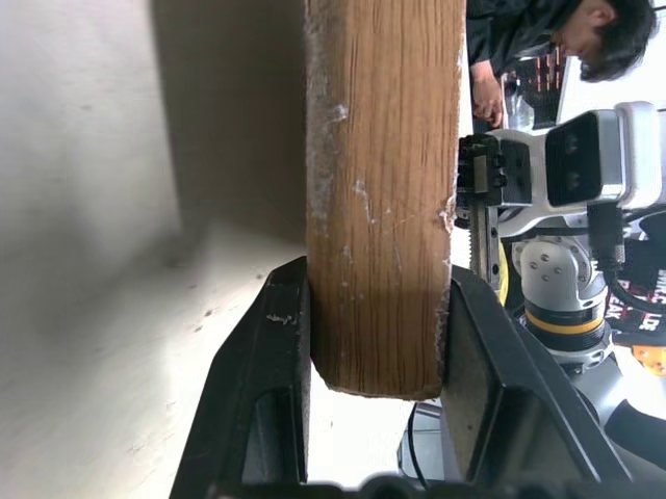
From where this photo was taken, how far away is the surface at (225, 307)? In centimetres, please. 12.8
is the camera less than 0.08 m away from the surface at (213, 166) Nope.
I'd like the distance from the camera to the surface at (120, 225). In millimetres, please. 96
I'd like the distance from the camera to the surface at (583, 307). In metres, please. 0.295
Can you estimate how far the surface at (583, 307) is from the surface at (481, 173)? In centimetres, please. 16.5
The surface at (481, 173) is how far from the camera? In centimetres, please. 20.0
